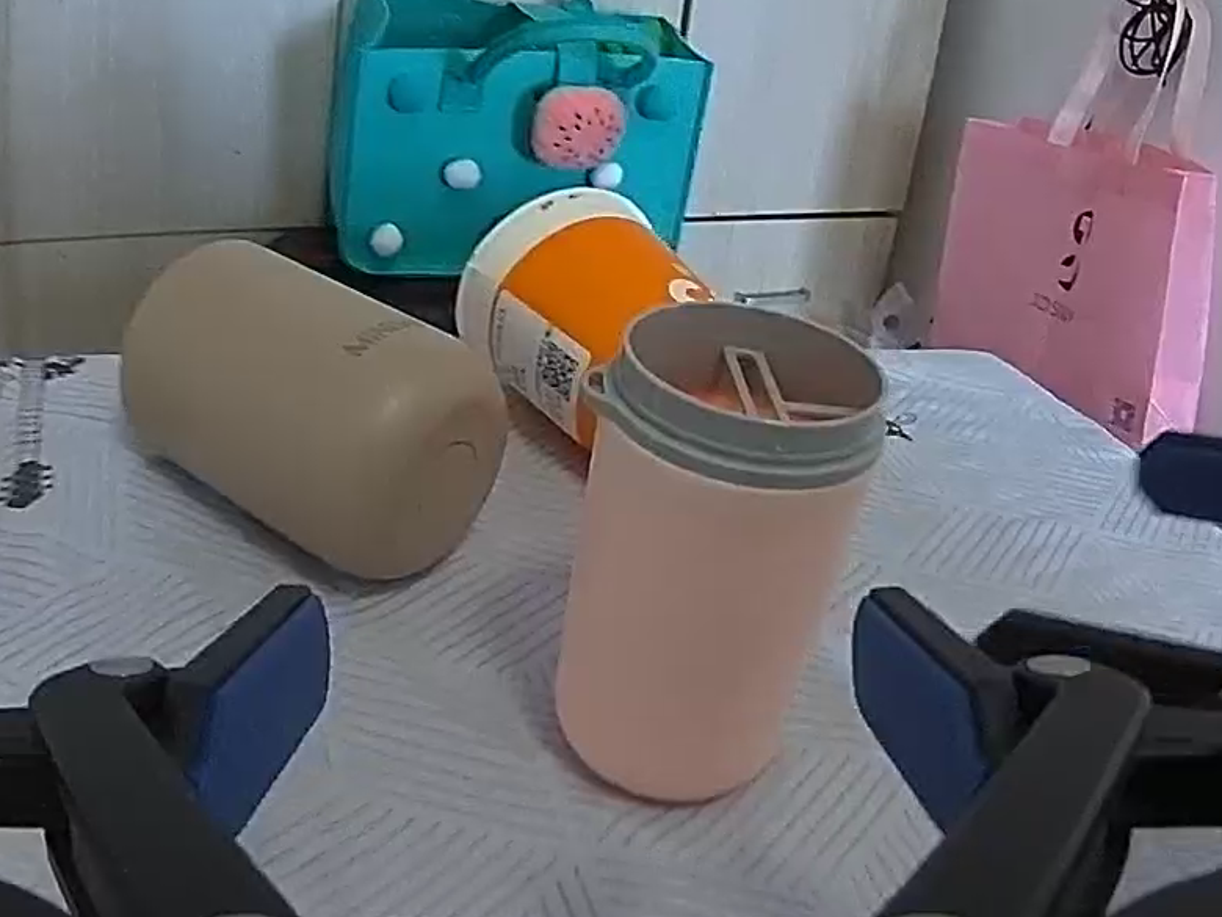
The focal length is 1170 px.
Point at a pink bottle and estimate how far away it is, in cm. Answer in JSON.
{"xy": [741, 424], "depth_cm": 22.3}
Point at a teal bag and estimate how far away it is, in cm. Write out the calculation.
Position in the image: (455, 91)
Opposite edges: (341, 50), (710, 68)
Apparent size = √((710 − 341)² + (68 − 50)²) = 369 px
Actual size ≈ 29.5 cm
Distance = focal length × actual size / apparent size = 1170 × 29.5 / 369 = 93.5 cm
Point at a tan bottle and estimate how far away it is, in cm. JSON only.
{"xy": [350, 424], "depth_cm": 30.9}
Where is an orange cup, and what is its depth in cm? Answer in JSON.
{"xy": [567, 268], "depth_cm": 40.9}
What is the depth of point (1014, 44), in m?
1.202
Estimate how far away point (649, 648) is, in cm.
25.0
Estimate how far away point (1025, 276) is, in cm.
108.6
